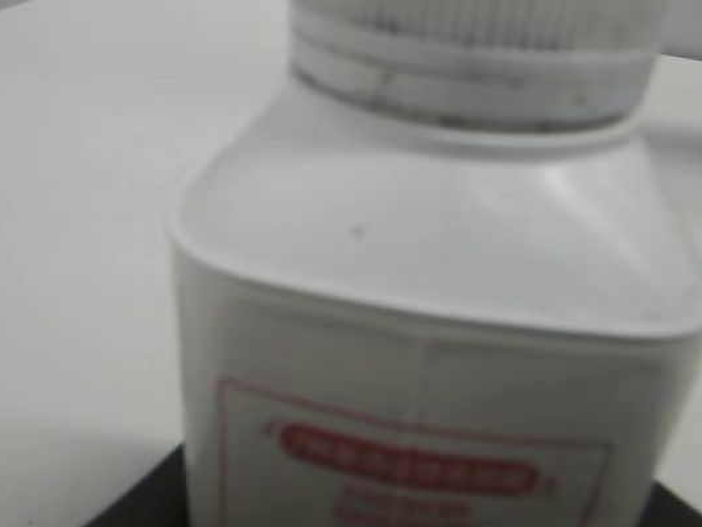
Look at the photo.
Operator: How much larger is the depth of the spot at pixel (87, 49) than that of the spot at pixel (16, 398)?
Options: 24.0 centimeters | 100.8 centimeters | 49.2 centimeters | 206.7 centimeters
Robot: 24.0 centimeters
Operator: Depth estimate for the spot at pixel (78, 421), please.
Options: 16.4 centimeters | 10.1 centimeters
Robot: 16.4 centimeters
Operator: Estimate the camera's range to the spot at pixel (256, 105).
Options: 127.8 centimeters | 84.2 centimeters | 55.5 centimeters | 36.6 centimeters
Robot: 36.6 centimeters
